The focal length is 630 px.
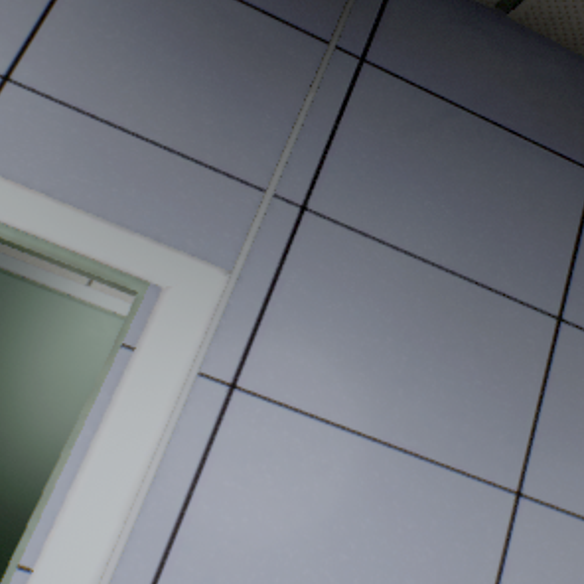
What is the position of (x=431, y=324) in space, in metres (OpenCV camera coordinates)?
(0.39, 0.08, 1.73)

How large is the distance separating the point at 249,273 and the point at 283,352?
0.22m

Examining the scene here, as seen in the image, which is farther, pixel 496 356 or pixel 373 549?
pixel 496 356

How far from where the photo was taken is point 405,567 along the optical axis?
5.47 feet

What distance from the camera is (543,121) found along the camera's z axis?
1.86 metres

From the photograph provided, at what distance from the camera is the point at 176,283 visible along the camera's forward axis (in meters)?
1.60

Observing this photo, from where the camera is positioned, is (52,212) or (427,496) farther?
(427,496)

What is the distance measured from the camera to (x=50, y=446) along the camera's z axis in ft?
14.9

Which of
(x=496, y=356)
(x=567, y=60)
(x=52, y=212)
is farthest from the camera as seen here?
(x=567, y=60)

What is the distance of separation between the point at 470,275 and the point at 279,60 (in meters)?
0.81

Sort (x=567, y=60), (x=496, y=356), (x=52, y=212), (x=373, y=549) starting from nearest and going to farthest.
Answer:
(x=52, y=212)
(x=373, y=549)
(x=496, y=356)
(x=567, y=60)

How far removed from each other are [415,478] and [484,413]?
0.26 meters

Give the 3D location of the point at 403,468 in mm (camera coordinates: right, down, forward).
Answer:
(292, 434, 1688)

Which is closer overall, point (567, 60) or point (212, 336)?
point (212, 336)

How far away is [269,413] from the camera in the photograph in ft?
5.35

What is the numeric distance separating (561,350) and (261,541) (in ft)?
3.13

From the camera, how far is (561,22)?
180 centimetres

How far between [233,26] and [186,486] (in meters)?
1.19

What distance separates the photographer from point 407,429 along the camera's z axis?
66.8 inches

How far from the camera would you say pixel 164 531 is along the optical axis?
5.14ft

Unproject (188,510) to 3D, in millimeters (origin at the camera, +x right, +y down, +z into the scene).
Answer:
(-229, 483, 1578)

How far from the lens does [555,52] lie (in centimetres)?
190

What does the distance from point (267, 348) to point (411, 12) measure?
109 centimetres
